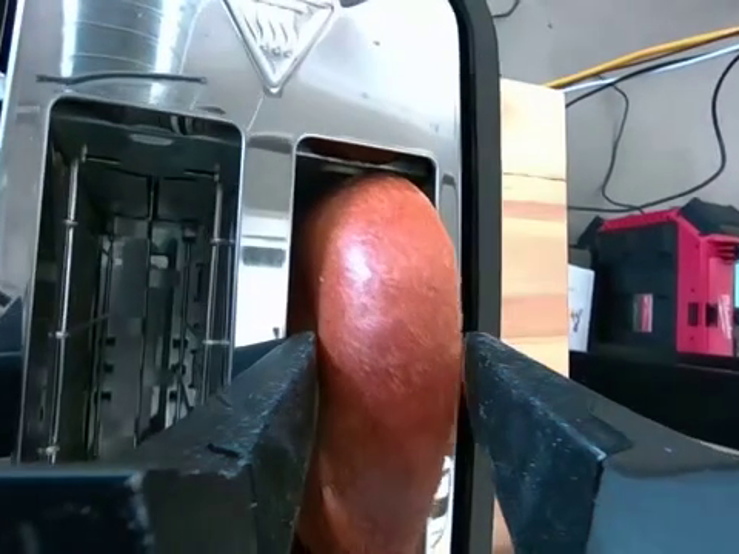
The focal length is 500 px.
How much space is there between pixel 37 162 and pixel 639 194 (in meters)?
2.019

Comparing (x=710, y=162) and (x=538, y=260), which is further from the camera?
(x=710, y=162)

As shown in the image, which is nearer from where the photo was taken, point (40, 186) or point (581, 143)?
point (40, 186)

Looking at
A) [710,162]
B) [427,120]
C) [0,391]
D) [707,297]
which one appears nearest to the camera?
[0,391]

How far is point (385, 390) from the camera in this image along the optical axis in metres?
0.095

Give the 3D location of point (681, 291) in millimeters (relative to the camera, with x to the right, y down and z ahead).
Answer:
(902, 42, 1474)

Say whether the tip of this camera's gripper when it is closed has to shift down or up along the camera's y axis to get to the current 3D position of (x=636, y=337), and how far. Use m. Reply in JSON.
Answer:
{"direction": "down", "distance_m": 0.173}

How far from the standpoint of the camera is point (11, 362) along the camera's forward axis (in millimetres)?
95

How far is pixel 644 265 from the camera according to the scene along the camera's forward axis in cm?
159.1

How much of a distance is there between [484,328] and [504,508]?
0.065 metres

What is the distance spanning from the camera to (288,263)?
0.111 meters

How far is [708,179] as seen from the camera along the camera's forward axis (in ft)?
6.374

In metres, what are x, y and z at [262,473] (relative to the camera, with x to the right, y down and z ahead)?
(-0.014, 0.025, 0.064)

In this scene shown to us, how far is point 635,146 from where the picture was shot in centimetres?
181.9

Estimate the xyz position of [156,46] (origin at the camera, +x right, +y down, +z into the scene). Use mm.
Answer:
(-45, -49, 104)

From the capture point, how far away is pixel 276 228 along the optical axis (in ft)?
0.361

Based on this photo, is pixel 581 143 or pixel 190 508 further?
pixel 581 143

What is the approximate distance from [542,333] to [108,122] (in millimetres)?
336

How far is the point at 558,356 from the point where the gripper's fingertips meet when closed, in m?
0.306

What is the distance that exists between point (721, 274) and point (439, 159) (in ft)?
5.367

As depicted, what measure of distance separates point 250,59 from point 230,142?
19 millimetres

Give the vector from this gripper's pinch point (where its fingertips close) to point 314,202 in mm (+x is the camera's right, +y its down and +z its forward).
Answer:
(-20, -36, 10)

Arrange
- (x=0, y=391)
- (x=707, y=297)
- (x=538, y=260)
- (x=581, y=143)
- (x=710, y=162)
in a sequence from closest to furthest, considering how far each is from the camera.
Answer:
(x=0, y=391) < (x=538, y=260) < (x=707, y=297) < (x=581, y=143) < (x=710, y=162)

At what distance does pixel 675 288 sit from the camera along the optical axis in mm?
1492

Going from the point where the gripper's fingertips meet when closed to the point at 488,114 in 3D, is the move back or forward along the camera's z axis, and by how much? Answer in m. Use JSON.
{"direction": "forward", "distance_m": 0.035}

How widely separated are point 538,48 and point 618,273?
772 mm

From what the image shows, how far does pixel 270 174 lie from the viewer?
0.110 m
